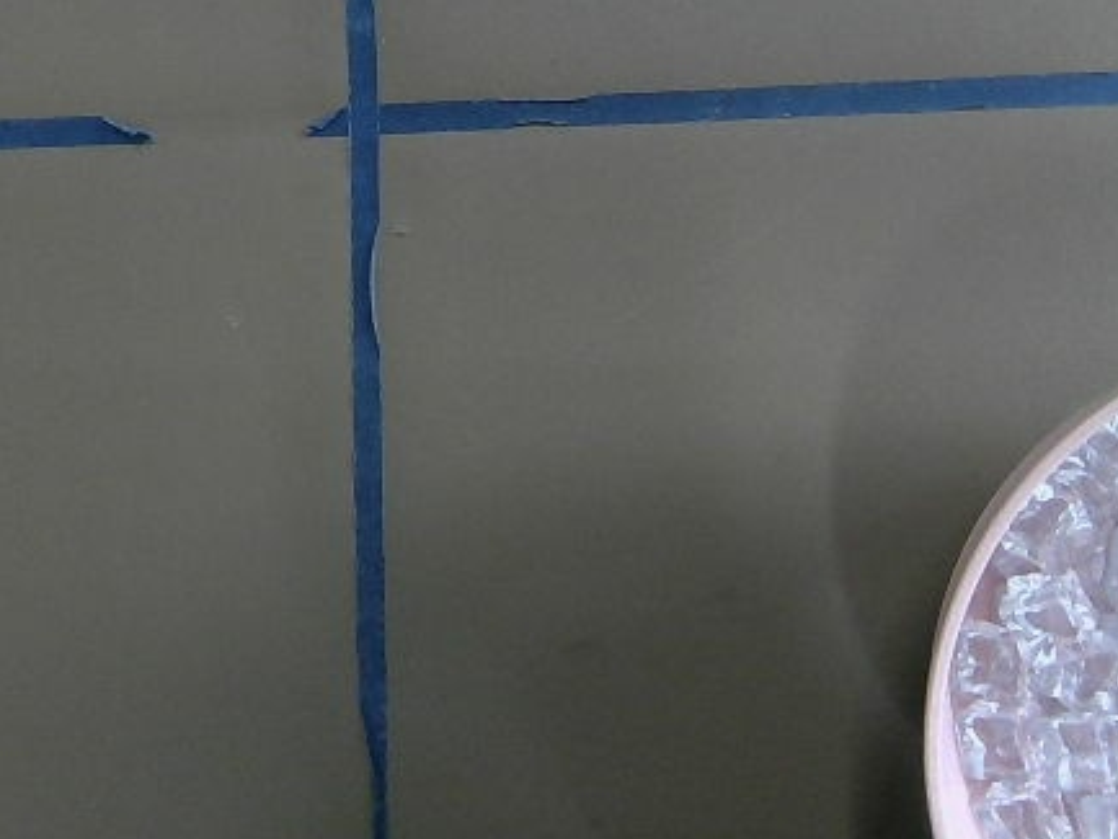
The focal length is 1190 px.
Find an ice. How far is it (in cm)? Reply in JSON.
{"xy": [1026, 827], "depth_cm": 31.6}
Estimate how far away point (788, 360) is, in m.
0.374
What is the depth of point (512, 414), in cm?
38.6
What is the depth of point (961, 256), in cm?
36.7
